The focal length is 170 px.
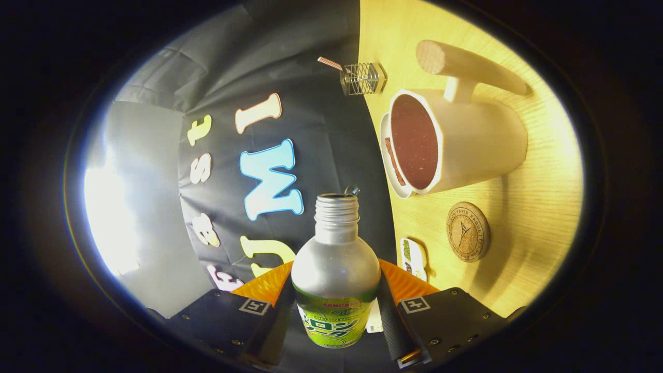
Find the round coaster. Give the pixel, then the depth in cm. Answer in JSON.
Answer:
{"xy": [467, 231], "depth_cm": 13.5}

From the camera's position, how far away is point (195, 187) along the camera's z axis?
0.744 metres

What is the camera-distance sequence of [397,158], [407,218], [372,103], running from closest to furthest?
[397,158], [407,218], [372,103]

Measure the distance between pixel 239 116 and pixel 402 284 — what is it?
3.141 feet

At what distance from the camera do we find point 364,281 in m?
0.092

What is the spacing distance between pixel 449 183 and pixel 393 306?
0.264 feet

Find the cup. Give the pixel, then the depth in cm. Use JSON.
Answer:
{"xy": [456, 145], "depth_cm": 5.5}

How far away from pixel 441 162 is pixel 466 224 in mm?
135

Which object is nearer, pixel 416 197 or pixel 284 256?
pixel 416 197

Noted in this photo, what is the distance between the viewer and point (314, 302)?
0.288 ft

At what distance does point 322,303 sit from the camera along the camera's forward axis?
8.6 centimetres

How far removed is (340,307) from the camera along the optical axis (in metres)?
0.086

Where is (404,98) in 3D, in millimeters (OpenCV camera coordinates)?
(39, -63, 77)

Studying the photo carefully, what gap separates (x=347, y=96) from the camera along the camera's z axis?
60.2 centimetres

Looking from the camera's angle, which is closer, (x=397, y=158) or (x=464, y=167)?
(x=464, y=167)

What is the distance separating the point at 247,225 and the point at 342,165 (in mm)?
506

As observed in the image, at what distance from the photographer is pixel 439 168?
0.061m

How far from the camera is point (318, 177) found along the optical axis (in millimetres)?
620

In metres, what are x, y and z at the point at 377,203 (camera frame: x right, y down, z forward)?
(0.147, 0.041, 0.590)

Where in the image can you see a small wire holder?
(362, 79)

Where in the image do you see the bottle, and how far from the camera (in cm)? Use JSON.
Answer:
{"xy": [335, 269], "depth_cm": 9.1}
